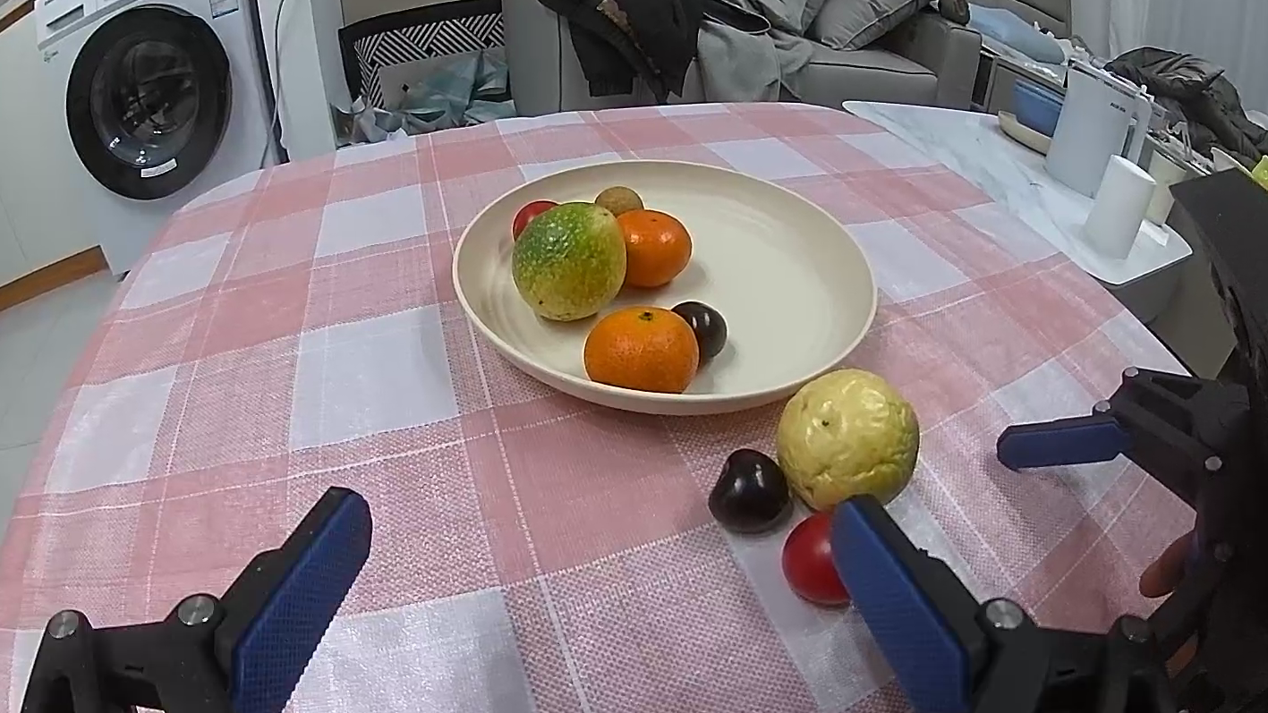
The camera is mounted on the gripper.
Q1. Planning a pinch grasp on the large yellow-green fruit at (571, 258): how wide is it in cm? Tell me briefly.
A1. Probably around 4.7 centimeters.

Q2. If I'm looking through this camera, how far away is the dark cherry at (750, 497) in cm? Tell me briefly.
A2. Its depth is about 15.7 centimeters.

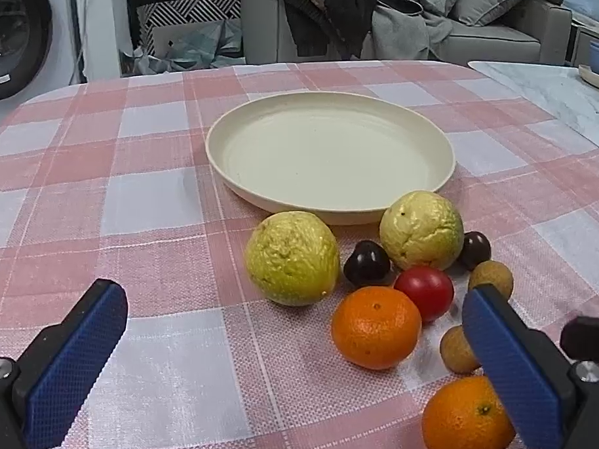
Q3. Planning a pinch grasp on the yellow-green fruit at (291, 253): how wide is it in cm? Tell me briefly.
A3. Probably around 4.6 centimeters.

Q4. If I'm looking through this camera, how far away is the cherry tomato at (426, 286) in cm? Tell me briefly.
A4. Its depth is about 18.7 centimeters.

